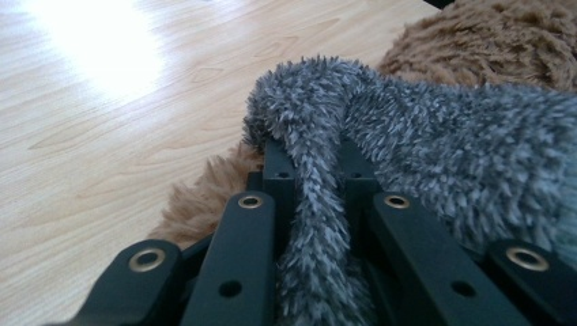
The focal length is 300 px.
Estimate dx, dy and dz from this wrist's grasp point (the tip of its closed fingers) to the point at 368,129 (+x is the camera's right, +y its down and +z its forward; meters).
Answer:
(0.027, -0.009, 0.009)

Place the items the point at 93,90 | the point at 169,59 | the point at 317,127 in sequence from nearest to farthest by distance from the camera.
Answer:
the point at 317,127
the point at 93,90
the point at 169,59

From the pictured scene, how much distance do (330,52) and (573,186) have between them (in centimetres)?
26.9

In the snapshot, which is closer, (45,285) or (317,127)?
(317,127)

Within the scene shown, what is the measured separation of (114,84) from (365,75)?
214 millimetres

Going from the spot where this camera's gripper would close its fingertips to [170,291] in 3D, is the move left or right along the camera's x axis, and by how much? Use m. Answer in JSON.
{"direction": "left", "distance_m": 0.027}

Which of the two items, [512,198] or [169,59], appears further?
[169,59]

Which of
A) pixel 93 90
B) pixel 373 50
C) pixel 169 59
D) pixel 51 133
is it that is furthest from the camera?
pixel 373 50

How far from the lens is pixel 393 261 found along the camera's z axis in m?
0.063

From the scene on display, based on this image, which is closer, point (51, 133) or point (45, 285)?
point (45, 285)

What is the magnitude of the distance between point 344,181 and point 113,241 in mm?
155

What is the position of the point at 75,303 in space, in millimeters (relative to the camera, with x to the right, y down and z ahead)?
(-111, 74, 153)

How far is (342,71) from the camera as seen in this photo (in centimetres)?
13.1

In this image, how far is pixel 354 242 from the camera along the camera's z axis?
86 mm

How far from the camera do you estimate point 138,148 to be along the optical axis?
21.3 cm

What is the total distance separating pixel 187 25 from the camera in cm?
30.7

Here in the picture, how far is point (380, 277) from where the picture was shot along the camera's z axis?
0.073 meters

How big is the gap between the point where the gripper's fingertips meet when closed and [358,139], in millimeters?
24

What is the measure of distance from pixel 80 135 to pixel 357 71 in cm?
20.0

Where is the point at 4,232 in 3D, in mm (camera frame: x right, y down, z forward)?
(-163, 40, 169)

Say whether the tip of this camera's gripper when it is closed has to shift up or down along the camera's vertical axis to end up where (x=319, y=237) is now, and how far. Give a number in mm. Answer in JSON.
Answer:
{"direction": "down", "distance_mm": 24}

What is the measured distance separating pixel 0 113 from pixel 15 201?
82mm

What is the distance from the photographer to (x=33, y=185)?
187mm

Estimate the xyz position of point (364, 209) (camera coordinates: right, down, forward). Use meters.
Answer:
(0.022, 0.013, 0.085)

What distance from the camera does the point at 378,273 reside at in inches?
2.91

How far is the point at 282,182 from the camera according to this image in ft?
0.279

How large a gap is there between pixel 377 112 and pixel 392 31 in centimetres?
28.3
